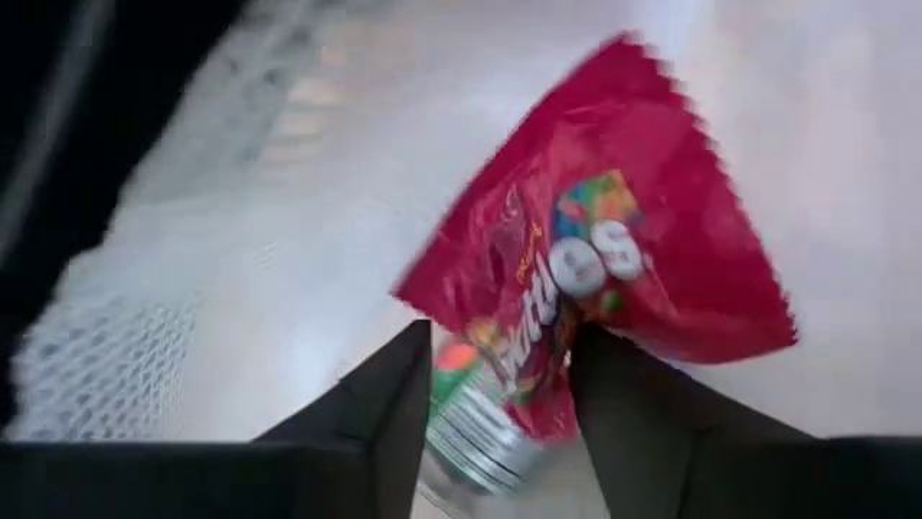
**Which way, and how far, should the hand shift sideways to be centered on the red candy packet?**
18 millimeters right

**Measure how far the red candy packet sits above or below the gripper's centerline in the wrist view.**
27 millimeters up

